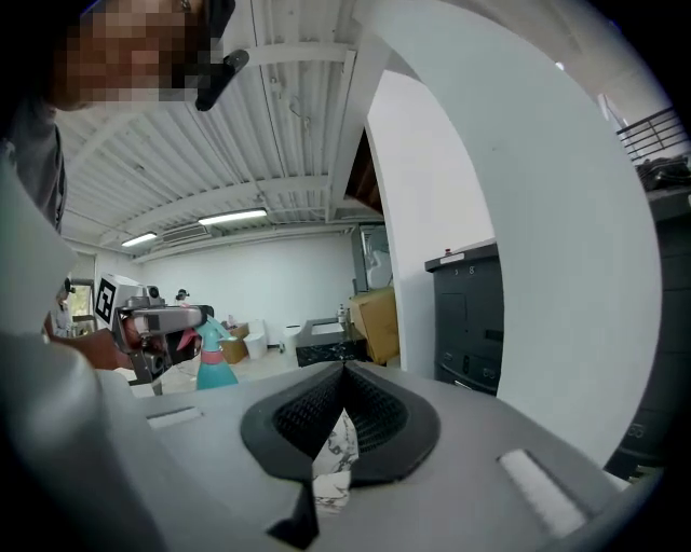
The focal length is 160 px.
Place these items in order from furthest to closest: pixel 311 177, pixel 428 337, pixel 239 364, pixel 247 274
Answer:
1. pixel 247 274
2. pixel 239 364
3. pixel 311 177
4. pixel 428 337

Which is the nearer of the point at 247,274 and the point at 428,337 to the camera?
the point at 428,337

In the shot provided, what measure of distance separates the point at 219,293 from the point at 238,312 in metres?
0.615

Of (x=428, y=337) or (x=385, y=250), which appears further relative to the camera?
(x=385, y=250)

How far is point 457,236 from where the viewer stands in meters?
1.105

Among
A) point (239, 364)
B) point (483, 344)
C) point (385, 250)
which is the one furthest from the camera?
point (239, 364)

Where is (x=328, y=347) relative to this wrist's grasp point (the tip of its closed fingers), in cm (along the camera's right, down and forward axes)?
(-11.0, 44.0, 99.7)

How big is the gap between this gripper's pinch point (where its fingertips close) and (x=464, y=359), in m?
0.772

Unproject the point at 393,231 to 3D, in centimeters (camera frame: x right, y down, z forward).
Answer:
(31.5, -30.8, 102.0)

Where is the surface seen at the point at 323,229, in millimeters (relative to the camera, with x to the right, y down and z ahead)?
(-464, -1044, 3353)

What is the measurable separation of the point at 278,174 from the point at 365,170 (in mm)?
1244

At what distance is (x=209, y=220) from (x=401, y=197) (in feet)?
9.169

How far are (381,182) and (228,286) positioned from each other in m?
3.713

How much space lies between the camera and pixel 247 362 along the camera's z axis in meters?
2.621

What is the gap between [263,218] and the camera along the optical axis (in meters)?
3.239

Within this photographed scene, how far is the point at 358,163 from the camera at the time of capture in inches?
77.82

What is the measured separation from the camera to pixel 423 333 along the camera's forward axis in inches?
38.95

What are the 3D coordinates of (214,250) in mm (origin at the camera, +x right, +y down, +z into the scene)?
(-3080, -654, 3214)

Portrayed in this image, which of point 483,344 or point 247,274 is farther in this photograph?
point 247,274

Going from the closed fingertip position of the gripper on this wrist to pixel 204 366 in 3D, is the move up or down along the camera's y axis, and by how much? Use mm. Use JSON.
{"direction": "down", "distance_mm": 61}

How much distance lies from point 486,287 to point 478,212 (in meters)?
1.159

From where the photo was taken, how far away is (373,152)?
112.1cm

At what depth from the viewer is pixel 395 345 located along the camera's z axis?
109.3 cm

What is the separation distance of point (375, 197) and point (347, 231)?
4.619 feet

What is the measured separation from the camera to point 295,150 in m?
1.630

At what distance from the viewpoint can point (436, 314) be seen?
789 mm

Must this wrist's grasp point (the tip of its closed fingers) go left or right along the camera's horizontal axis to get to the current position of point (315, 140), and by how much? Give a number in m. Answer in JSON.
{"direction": "left", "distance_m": 0.332}
